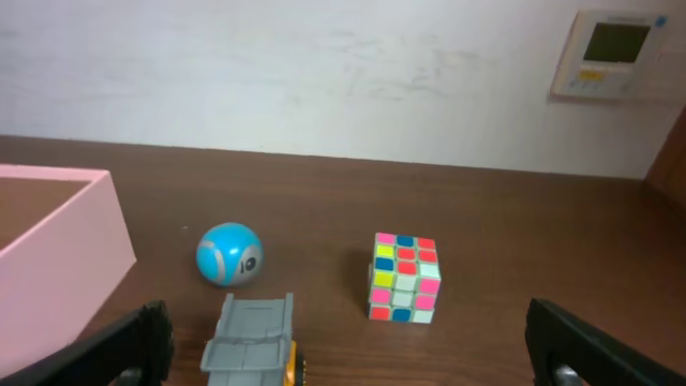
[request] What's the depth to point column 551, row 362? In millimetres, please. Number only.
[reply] 83
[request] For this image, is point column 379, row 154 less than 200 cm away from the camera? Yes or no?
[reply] yes
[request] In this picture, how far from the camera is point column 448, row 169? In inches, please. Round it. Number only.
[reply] 24
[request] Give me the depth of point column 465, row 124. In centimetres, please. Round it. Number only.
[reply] 60
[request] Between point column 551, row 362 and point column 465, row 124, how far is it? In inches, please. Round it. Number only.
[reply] 22
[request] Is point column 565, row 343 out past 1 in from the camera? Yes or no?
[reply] yes
